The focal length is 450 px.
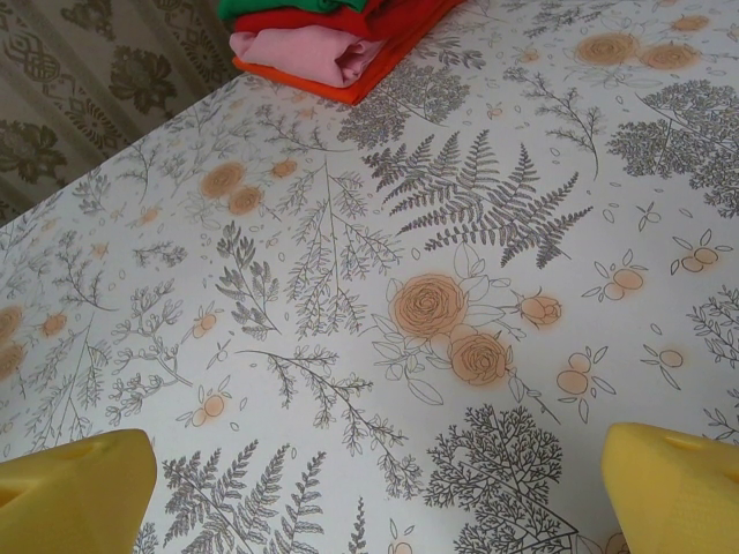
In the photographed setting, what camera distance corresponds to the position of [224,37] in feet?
1.642

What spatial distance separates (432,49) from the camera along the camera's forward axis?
38.5 cm

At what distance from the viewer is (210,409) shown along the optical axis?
9.67 inches

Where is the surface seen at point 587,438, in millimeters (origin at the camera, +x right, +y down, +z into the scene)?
(89, 67, 185)

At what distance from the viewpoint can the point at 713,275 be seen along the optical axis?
0.208 m

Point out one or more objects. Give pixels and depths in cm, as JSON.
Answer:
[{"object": "table", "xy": [346, 219], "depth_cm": 29.8}]

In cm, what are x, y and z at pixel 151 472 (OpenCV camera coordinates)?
(-4.7, 4.1, 9.4)

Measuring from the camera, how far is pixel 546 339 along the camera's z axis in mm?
213

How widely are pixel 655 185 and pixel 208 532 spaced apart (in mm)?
289

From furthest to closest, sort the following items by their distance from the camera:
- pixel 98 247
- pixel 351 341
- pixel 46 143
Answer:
pixel 46 143
pixel 98 247
pixel 351 341

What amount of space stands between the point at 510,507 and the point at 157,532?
0.166 m

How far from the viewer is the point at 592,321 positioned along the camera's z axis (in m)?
0.212

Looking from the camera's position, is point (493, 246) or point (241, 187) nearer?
point (493, 246)

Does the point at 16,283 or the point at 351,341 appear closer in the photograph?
the point at 351,341

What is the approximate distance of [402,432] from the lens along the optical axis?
0.209m

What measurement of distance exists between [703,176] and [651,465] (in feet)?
0.731

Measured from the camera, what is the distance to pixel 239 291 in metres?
0.289

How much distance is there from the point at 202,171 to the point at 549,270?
29.0 cm
